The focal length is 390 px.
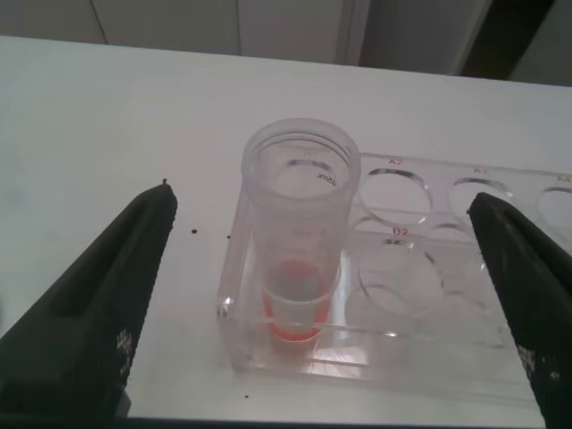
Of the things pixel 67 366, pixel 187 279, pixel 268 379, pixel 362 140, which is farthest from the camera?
pixel 362 140

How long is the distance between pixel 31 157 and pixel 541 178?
0.933 ft

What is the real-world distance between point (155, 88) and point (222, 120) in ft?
0.203

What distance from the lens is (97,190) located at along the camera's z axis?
232 mm

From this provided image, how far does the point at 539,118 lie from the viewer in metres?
0.288

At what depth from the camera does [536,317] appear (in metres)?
0.086

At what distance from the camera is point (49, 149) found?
0.250 m

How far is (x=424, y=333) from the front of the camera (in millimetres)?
150

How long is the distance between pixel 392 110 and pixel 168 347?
21.9cm

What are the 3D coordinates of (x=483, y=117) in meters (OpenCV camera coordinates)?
(0.147, -0.072, 0.285)

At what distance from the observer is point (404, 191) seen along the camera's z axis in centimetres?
16.5

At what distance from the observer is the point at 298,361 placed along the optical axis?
17.8 cm

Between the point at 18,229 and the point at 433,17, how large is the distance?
2.975 feet

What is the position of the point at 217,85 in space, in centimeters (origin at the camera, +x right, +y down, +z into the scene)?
(-5.1, -9.7, 29.3)

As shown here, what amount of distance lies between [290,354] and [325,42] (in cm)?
72.5

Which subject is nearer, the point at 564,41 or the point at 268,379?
the point at 268,379

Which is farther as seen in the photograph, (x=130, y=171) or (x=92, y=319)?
(x=130, y=171)

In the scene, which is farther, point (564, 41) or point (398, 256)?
point (564, 41)

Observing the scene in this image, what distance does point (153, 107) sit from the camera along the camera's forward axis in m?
0.276

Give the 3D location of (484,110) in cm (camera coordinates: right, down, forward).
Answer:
(15.0, -7.9, 28.9)

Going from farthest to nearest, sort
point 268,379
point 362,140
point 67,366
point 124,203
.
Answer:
point 362,140 > point 124,203 > point 268,379 > point 67,366

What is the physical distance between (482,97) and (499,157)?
0.210 feet

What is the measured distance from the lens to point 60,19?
1.043 m
